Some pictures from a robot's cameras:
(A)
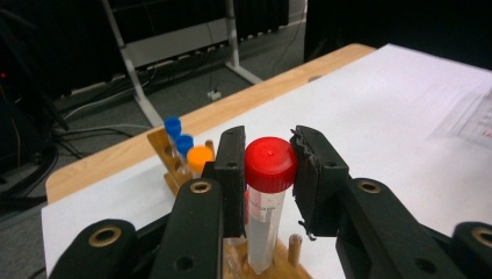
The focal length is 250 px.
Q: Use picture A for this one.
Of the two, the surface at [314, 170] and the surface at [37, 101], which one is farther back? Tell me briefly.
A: The surface at [37, 101], it's more distant.
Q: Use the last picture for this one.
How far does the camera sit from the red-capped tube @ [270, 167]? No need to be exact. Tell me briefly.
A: 9 centimeters or so.
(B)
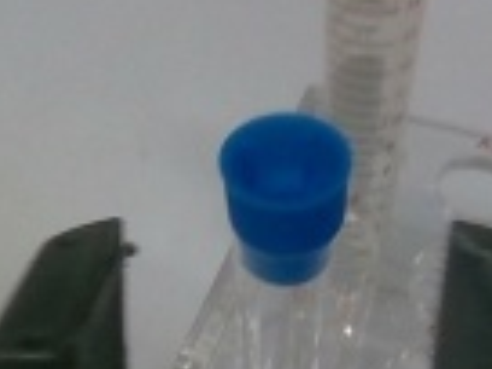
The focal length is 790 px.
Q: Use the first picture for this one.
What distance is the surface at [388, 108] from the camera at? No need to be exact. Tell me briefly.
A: Roughly 45 centimeters from the viewpoint.
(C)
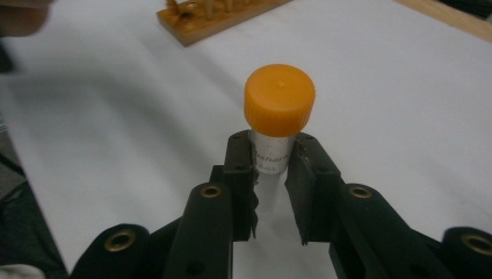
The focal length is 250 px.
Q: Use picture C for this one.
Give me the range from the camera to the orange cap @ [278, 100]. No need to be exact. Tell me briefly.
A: About 6 centimeters.
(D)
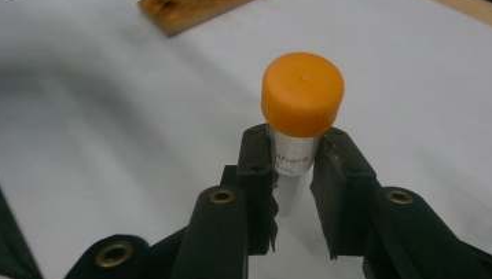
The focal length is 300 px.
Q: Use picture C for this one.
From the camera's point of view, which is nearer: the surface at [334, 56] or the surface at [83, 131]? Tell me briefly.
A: That's the surface at [83, 131].
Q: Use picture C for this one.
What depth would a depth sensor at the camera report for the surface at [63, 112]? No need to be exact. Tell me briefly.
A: About 25 centimeters from the camera.
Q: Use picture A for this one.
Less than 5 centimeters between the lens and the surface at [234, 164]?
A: Nope
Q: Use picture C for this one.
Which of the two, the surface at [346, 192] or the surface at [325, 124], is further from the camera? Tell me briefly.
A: The surface at [325, 124].
